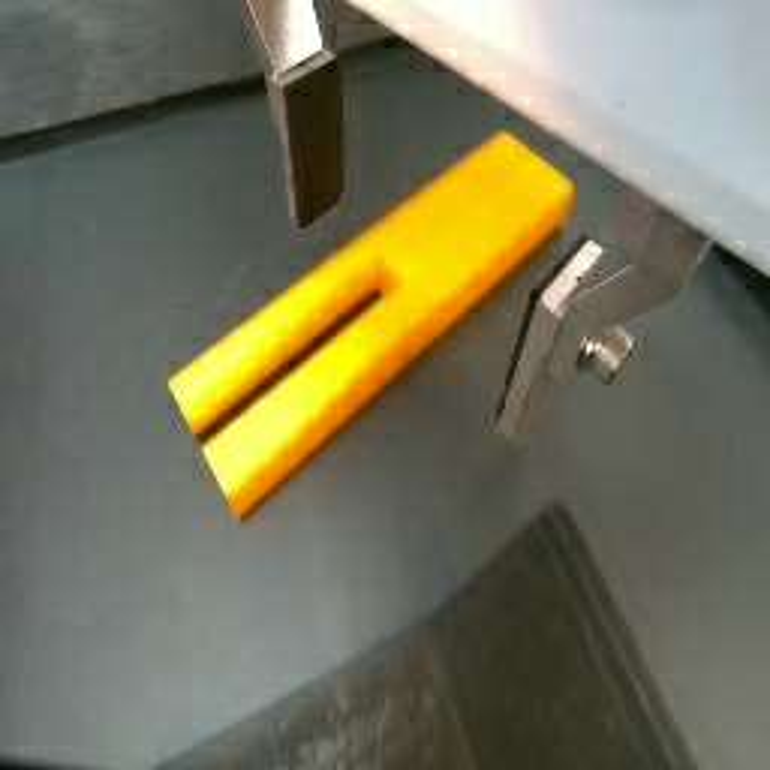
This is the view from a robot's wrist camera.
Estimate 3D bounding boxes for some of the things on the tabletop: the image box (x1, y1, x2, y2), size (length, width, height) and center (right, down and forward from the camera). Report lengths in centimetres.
yellow slotted block: [168, 132, 574, 517], [14.6, 3.9, 1.6], [0.4, -2.2, 16.3] cm

